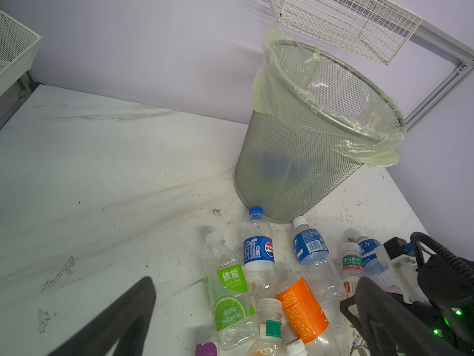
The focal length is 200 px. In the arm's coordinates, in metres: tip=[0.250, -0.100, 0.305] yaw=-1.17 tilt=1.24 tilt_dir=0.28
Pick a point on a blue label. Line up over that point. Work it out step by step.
Blue label: pixel (257, 246)
Spot straight below the gripper: (187, 351)
Gap right in the image: about 0.087 m
Gap up in the image: about 0.135 m
Image right, in the arm's axes = (cos(yaw), sin(yaw)) = (cos(-1.17), sin(-1.17)) = (0.390, -0.921)
Image up, in the arm's axes = (-sin(yaw), cos(yaw)) = (0.921, 0.390)
Move = gap right * image right + gap up * image up = 0.087 * (0.390, -0.921) + 0.135 * (0.921, 0.390) = (0.158, -0.027) m
New position = tip + move = (0.250, -0.100) + (0.158, -0.027) = (0.408, -0.127) m
Distance to move = sqrt(0.158^2 + (-0.027)^2) = 0.160 m
Lined up before the move (within 0.02 m)? 0.160 >= 0.02, so no
